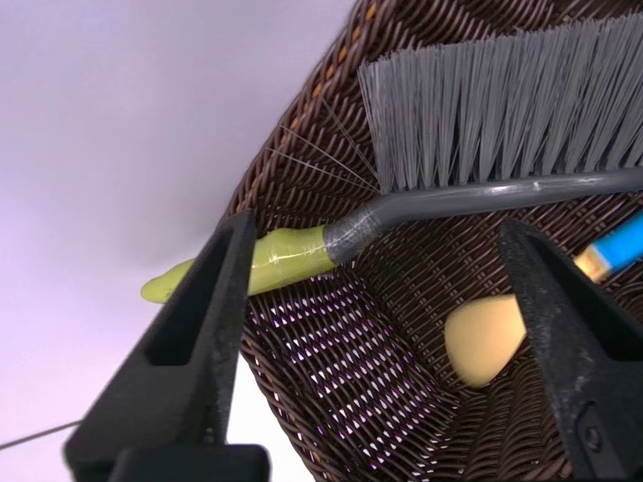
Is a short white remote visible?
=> No
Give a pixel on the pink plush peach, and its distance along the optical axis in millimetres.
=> I can't see the pink plush peach here.
How far away does the dark basket at (347, 379) sit from the point where this was shot in millimetres?
=> Estimated at 263 millimeters.
